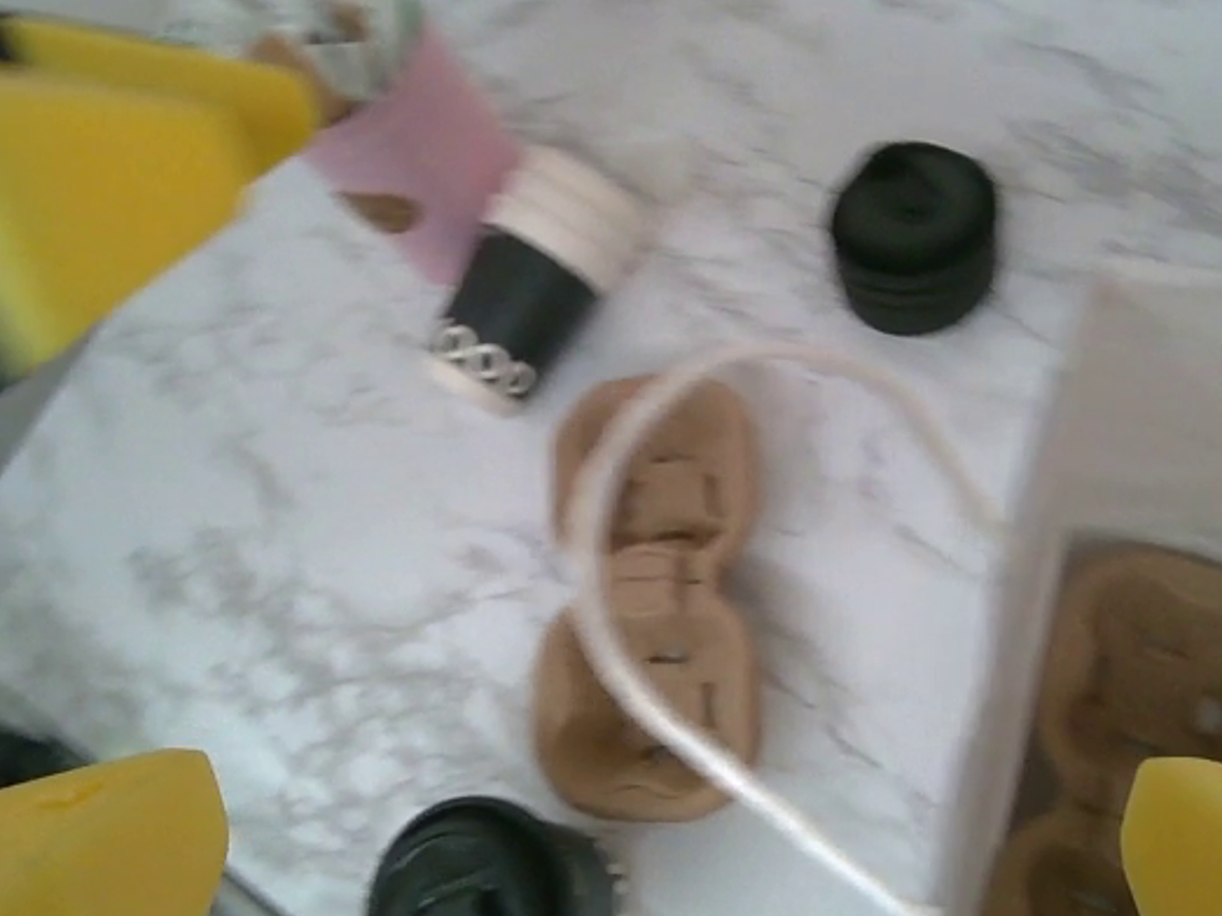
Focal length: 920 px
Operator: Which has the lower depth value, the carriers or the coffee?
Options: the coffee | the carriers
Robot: the coffee
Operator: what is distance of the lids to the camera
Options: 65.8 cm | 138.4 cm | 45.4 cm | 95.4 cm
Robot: 45.4 cm
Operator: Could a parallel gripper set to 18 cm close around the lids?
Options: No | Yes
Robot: Yes
